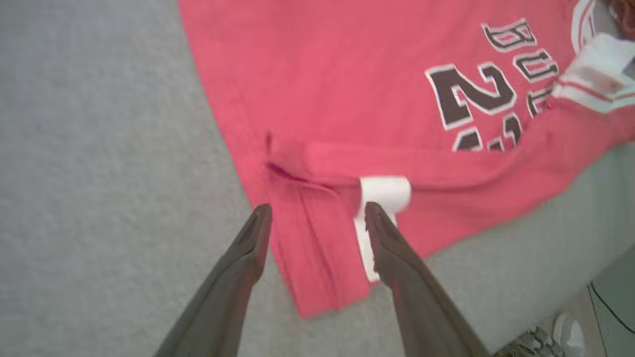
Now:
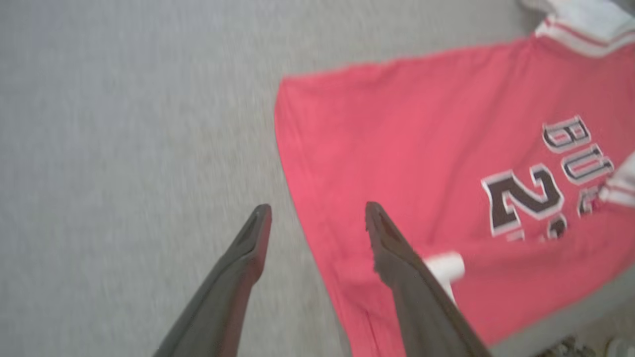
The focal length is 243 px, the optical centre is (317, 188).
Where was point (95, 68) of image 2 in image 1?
out of view
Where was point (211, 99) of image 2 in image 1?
[96, 70]
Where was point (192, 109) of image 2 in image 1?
[69, 84]
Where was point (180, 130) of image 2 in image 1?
[52, 113]
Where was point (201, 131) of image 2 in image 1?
[81, 113]
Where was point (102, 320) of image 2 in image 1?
out of view
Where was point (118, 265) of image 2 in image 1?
out of view
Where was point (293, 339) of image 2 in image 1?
out of view
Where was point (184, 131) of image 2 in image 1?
[57, 113]
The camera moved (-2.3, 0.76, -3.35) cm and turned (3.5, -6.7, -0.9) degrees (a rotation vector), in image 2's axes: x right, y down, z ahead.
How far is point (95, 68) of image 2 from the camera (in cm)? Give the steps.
Same point in image 1: out of view, so can't triangulate
Depth by eye ≈ 16.1 cm
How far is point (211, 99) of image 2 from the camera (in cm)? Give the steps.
Same point in image 1: (96, 70)
Lens distortion: too large to triangulate
Depth by eye ≈ 16.7 cm
